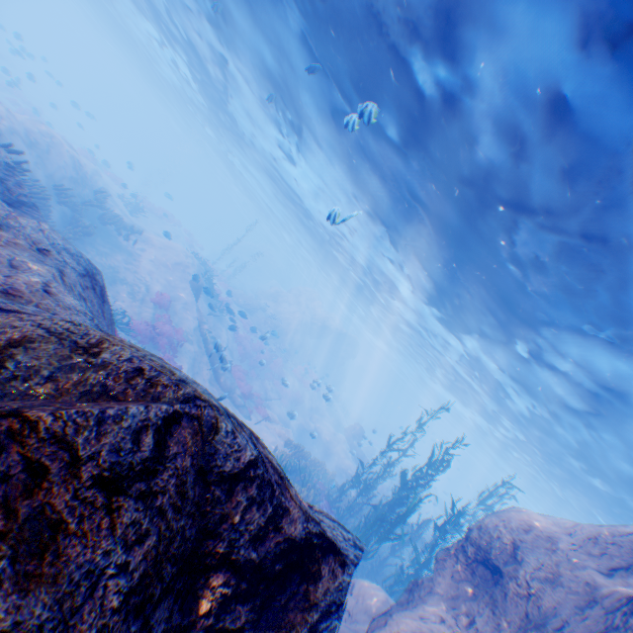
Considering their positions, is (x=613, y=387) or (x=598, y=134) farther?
(x=613, y=387)

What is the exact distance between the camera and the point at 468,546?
7.33m

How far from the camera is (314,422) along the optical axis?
31.5 meters

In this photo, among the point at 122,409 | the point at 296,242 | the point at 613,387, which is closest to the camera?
the point at 122,409

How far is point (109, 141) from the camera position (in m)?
73.3

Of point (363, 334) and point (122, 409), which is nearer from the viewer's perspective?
point (122, 409)

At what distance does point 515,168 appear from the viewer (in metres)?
7.75

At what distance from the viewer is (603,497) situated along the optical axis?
66.1ft

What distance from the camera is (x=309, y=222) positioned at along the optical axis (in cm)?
3000

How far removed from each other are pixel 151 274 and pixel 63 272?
53.8 feet

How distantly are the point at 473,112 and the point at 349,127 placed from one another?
2.98m

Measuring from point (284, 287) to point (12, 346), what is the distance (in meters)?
58.3

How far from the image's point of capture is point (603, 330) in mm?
9375

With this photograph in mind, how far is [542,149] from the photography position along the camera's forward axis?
6.88m

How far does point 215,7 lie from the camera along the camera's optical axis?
11797mm

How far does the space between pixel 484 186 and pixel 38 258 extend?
10.2 meters

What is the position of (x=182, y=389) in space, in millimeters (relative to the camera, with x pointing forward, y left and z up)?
(2008, 850, -461)

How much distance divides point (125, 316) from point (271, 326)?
18957 mm

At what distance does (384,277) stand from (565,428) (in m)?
13.8

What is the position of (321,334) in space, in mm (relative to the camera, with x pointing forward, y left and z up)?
(41156, -707, -2379)

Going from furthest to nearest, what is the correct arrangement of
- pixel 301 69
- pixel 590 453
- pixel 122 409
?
1. pixel 590 453
2. pixel 301 69
3. pixel 122 409

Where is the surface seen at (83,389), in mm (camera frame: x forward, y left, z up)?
(1885, 1387, -433)
